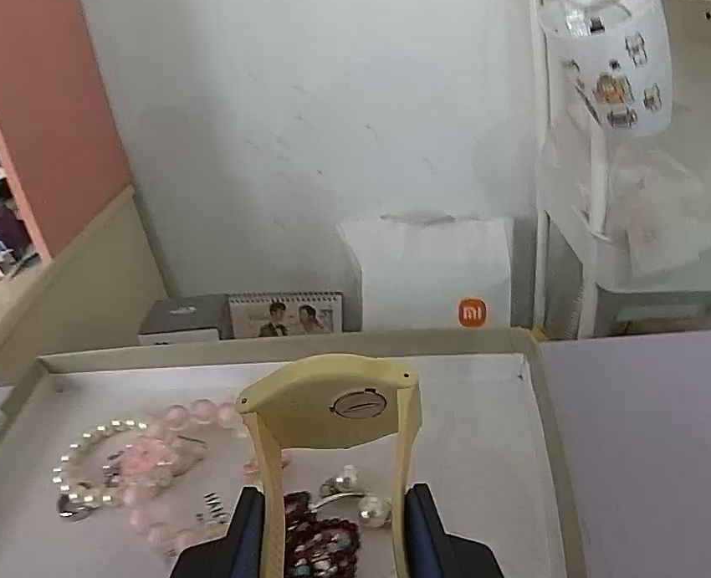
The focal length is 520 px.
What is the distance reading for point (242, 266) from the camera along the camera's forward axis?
0.81 meters

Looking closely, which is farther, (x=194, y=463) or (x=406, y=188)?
(x=406, y=188)

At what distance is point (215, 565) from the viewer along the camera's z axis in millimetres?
80

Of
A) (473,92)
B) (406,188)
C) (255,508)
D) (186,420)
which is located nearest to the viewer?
(255,508)

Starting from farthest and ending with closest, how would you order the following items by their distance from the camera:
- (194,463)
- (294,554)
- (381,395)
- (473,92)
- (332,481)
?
(473,92) > (194,463) > (332,481) > (294,554) > (381,395)

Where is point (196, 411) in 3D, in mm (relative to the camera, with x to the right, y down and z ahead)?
(-81, 61, 248)

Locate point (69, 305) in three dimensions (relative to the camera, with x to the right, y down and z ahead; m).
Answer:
(-0.335, 0.009, 0.542)

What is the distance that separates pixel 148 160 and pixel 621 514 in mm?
738

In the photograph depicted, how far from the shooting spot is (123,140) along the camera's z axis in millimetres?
696

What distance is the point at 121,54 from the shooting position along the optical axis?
24.68 inches

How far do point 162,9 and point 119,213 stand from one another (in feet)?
0.98

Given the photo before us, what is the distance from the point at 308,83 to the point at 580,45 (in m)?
0.42

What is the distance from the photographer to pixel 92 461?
9.28 inches

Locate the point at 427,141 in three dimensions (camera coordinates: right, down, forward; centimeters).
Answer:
(9.9, -20.6, 69.3)

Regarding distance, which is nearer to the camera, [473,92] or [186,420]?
[186,420]

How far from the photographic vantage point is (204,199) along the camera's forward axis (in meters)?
0.75

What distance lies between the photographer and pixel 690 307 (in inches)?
28.66

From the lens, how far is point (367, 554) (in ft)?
0.58

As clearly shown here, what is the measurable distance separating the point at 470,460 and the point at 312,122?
1.890 ft

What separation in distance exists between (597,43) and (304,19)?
42.6 cm

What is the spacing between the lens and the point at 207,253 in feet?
2.62

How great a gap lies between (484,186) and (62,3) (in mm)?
644

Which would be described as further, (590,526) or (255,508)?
(590,526)
